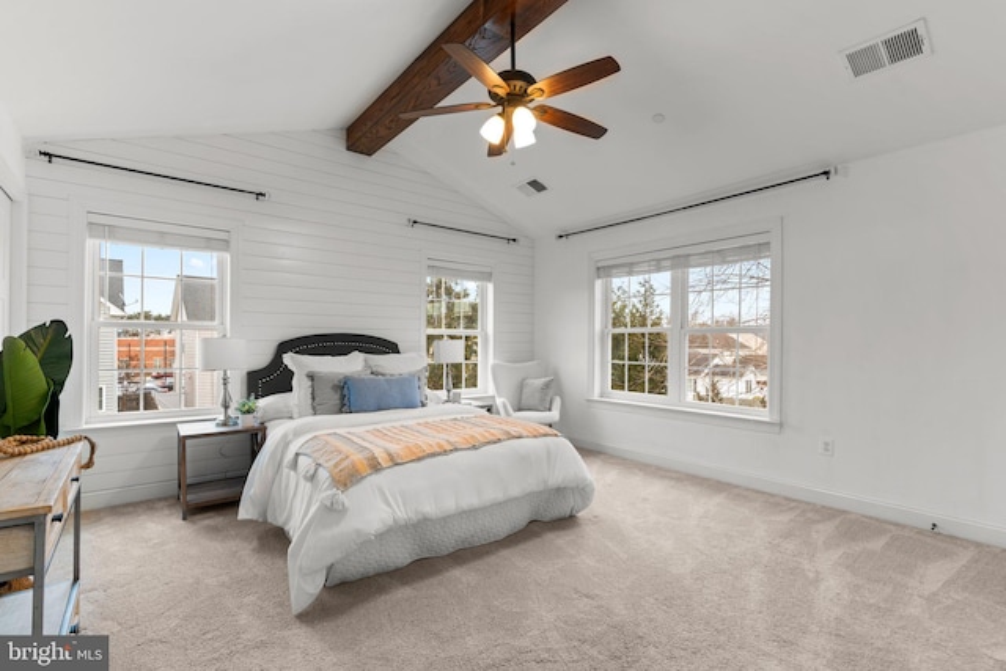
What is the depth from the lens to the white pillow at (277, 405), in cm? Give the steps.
Edge pixels: (257, 408), (293, 408)
True span across the line of sight ≈ 27.4 cm
Apparent span = 293 - 257 = 36 px
Focal length ≈ 520 px
Distance from the camera = focal length · true span / apparent span = 520 · 27.4 / 36 = 395.8 cm
